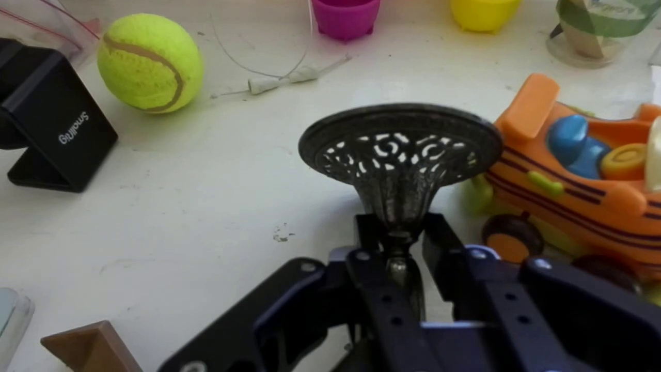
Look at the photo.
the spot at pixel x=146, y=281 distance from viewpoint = 199 mm
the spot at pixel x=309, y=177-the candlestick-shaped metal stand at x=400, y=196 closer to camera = the candlestick-shaped metal stand at x=400, y=196
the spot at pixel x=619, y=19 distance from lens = 267 mm
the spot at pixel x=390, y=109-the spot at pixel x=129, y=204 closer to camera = the spot at pixel x=390, y=109
